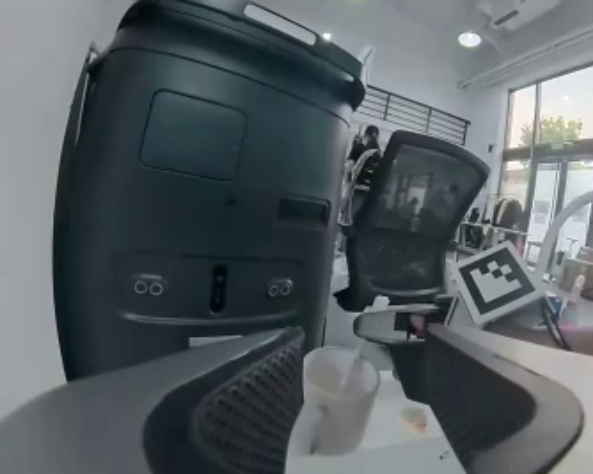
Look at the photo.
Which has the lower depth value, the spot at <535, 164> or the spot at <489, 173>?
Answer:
The spot at <489, 173>.
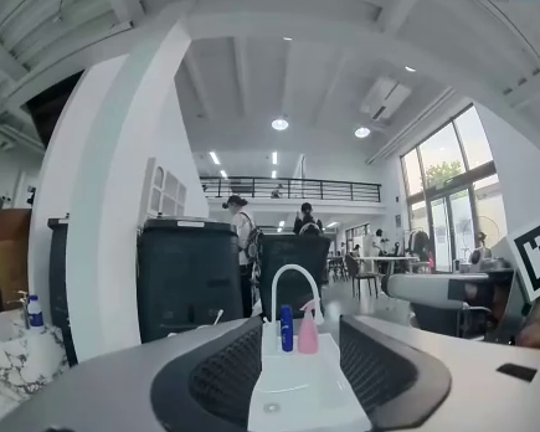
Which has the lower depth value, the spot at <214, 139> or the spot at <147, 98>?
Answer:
The spot at <147, 98>.
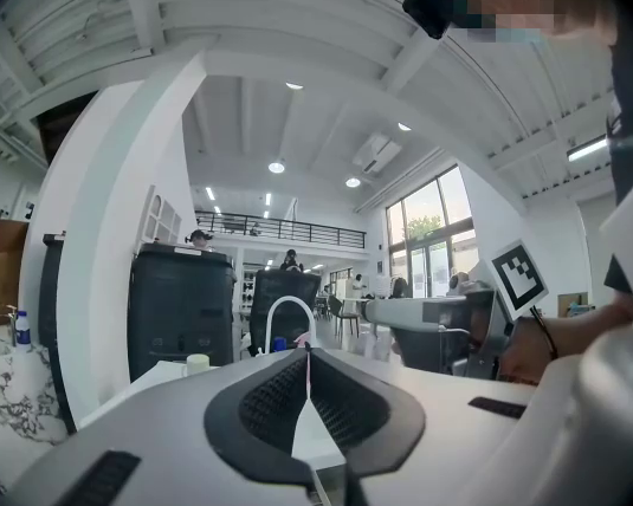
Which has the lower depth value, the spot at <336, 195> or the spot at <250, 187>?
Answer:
The spot at <250, 187>.
